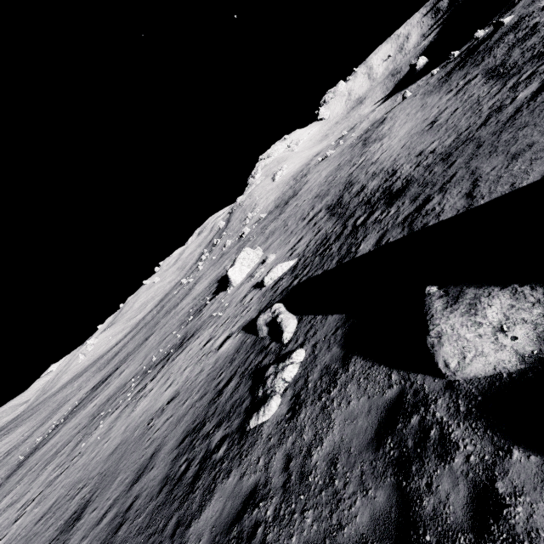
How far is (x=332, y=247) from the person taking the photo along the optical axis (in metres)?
16.9

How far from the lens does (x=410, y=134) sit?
27.4 metres

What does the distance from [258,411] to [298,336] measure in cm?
332

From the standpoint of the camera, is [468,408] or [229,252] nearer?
[468,408]

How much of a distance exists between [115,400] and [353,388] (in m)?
27.4

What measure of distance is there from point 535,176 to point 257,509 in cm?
1127

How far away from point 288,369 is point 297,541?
178 inches

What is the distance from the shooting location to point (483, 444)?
392cm

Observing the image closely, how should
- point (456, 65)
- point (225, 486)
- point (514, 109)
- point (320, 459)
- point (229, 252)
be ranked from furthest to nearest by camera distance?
point (229, 252) > point (456, 65) > point (514, 109) > point (225, 486) > point (320, 459)

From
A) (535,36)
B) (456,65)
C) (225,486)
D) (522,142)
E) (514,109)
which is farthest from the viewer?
(456,65)

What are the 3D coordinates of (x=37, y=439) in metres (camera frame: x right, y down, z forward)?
(-33.31, 23.76, 38.69)

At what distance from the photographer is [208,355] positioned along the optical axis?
1805 cm

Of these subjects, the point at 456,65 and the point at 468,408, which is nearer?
the point at 468,408

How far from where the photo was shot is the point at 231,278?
29.2m

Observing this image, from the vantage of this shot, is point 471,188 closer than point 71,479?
Yes

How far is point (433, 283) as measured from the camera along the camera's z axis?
6.75 m

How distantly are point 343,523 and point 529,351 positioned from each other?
4.12 metres

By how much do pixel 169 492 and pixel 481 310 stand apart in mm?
10743

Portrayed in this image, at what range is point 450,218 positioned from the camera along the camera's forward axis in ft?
30.6

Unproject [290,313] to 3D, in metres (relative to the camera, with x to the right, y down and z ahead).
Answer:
(0.89, 2.01, 13.26)

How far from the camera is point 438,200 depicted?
11.2m

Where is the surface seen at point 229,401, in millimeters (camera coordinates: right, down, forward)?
(-1706, 5257, 11031)

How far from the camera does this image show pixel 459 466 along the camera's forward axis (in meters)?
3.94
